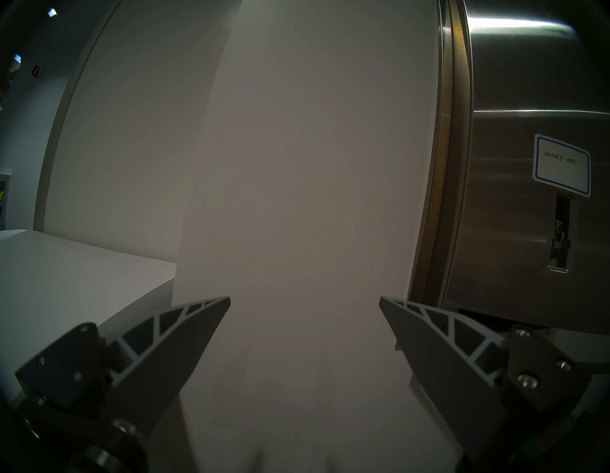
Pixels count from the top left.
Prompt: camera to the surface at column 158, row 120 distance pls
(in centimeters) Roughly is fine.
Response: 46 cm

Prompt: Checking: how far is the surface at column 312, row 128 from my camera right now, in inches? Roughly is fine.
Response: 10 in

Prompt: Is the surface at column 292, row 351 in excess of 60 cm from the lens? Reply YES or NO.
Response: NO

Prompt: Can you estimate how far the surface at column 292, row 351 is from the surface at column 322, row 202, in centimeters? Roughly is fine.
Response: 18 cm

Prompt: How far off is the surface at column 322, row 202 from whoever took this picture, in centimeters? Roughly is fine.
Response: 26 cm

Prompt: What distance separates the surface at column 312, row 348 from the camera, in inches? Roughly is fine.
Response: 11 in

